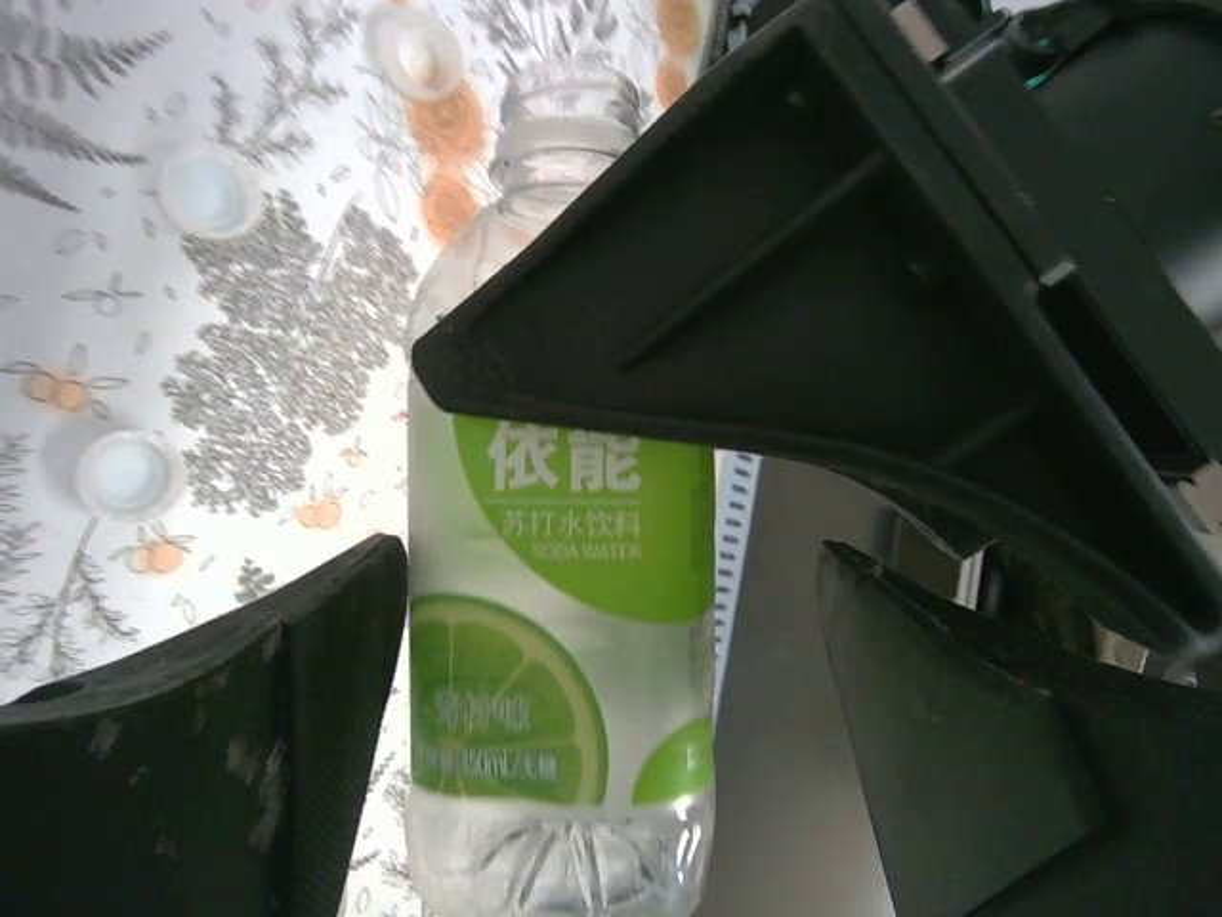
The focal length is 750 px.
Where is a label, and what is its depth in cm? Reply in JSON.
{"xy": [562, 543], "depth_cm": 12.6}
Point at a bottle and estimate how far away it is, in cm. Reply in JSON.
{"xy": [562, 631], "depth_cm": 12.6}
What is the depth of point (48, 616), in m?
0.24
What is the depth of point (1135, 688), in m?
0.07
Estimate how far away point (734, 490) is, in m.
0.49
